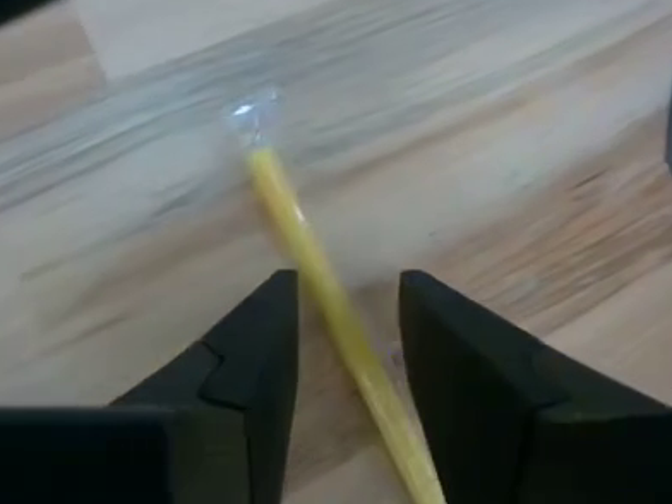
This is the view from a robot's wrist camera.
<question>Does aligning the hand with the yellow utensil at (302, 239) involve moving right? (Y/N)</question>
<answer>N</answer>
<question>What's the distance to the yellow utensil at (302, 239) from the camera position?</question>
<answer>12.2 centimetres</answer>
